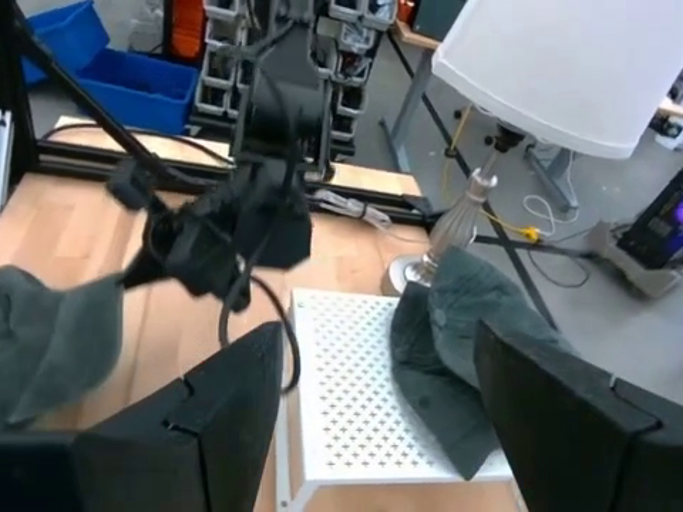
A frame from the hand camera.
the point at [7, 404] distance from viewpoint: 433 mm
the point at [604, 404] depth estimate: 65 mm
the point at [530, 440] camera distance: 82 mm
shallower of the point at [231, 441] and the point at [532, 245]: the point at [231, 441]
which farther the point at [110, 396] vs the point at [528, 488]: the point at [110, 396]
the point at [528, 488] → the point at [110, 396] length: 546 mm
